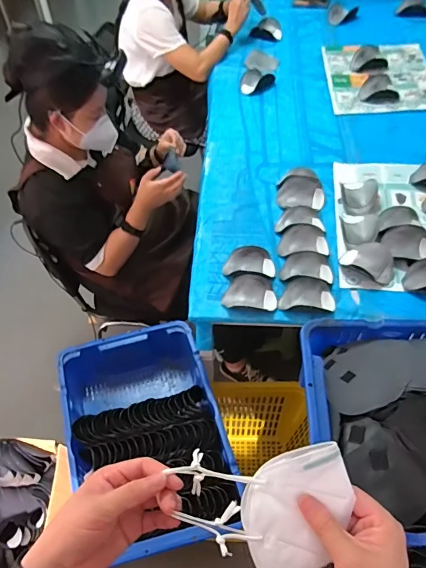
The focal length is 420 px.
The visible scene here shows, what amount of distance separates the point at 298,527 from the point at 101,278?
112.8cm

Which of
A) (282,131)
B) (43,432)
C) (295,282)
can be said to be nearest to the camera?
(295,282)

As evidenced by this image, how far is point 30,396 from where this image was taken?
2.04 m

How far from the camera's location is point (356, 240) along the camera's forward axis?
4.141 feet

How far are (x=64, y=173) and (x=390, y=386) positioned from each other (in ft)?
3.27

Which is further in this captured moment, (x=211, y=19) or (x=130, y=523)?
(x=211, y=19)

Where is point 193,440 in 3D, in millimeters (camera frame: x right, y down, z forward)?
(-53, 440, 1103)

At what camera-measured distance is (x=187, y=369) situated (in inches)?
54.83

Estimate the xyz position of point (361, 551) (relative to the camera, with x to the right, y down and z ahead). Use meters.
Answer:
(0.134, 0.237, 0.336)

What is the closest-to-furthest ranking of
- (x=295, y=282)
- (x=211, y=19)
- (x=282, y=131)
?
(x=295, y=282) < (x=282, y=131) < (x=211, y=19)

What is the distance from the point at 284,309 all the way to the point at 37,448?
87.8cm

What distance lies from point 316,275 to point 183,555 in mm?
970

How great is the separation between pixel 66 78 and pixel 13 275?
1.22 meters

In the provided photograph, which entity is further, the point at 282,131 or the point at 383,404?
the point at 282,131

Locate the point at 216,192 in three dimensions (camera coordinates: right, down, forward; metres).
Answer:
(0.008, -0.273, 1.459)

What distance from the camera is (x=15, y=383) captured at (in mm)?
2043

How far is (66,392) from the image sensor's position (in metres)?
1.20

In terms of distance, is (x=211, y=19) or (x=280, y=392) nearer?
(x=280, y=392)

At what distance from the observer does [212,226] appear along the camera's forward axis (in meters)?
1.34

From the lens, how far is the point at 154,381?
4.541 ft

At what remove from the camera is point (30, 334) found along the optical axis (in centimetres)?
209.9

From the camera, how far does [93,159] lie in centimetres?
139.6

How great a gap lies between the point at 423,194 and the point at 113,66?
0.95m
